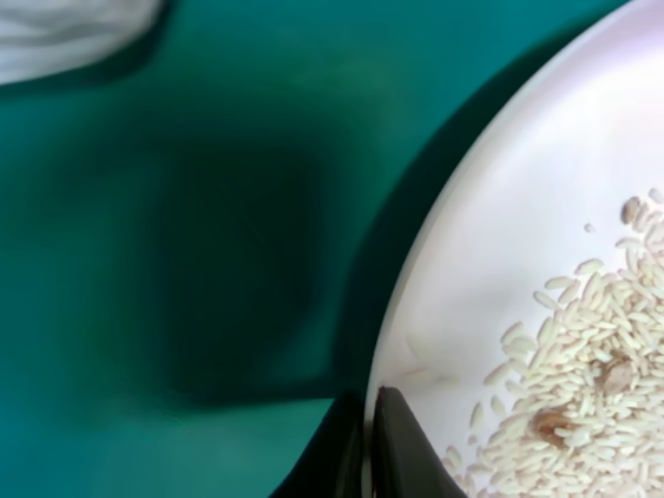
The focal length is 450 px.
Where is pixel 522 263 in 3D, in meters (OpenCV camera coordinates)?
(0.046, 0.003, 0.104)

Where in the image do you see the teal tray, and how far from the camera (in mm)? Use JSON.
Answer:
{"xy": [139, 278], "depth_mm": 97}

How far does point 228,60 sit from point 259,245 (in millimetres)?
38

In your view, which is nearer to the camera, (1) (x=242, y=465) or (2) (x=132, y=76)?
(2) (x=132, y=76)

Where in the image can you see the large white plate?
(552,208)

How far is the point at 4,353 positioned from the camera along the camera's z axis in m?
0.096

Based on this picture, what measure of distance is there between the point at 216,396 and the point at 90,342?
0.094 ft

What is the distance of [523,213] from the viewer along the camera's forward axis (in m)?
0.102

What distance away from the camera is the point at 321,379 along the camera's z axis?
10.7 cm

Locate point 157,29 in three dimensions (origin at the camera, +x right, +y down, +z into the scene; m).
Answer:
(-0.033, -0.042, 0.087)

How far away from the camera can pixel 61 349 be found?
0.097 metres

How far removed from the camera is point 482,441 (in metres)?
0.106

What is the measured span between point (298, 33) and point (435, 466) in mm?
82

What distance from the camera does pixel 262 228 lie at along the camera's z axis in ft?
0.322

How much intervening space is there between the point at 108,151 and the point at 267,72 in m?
0.035

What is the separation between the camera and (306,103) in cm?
9.4

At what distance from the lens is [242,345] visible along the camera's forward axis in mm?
103
